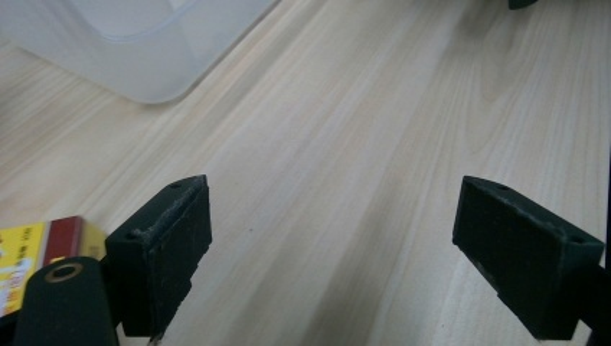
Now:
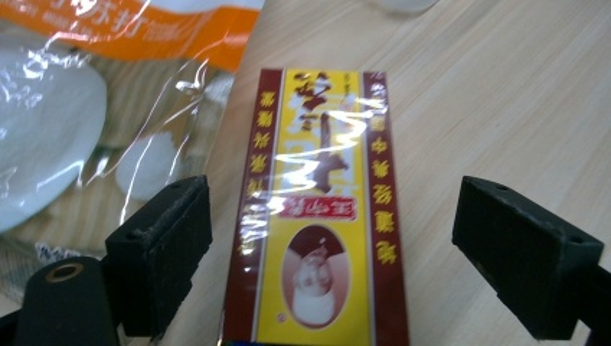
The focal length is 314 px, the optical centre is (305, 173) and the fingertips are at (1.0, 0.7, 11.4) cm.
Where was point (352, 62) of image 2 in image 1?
[91, 180]
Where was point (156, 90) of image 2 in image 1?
out of view
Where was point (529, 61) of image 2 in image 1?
[295, 135]
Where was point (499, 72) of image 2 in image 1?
[262, 156]
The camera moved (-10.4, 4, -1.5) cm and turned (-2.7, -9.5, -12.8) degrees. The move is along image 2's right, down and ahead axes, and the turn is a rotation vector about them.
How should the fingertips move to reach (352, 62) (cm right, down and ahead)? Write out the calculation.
Same point in image 1: (91, 180)
Lens distortion: small
Without the rotation = (91, 180) rotated by (2.7, 9.5, 12.8) degrees = (164, 127)
Disparity in x = 164 - 352 = -188 px
Pixels from centre = 164 - 305 = -141 px
Depth = (focal length * move right - pixels from centre * move ahead) / disparity = (314 * (-10.4) - (-141) * (-1.5)) / (-188) = (-3265.6 - 211.5) / (-188) = -3477.1 / (-188) = 18.5 cm
Right of the camera = (x - centre x) * depth / focal length = (352 - 305) * 18.5 / 314 = 2.8 cm
Down from the camera = (y - centre y) * depth / focal length = (62 - 173) * 18.5 / 314 = -6.5 cm
From the fingertips = (right, down, depth) - fingertips = (2.8, -6.5, 18.5) - (1.0, 0.7, 11.4) = (1.8, -7.2, 7.1) cm
Would the fingertips close on that exact spot? no
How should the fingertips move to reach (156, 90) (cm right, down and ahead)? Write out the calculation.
Same point in image 1: out of view, so can't triangulate
Estimated depth ~ 13.2 cm
Right of the camera = (x - centre x) * depth / focal length = (156 - 305) * 13.2 / 314 = -6.3 cm
Down from the camera = (y - centre y) * depth / focal length = (90 - 173) * 13.2 / 314 = -3.5 cm
From the fingertips = (right, down, depth) - fingertips = (-6.3, -3.5, 13.2) - (1.0, 0.7, 11.4) = (-7.3, -4.2, 1.8) cm
Would the fingertips close on that exact spot? no
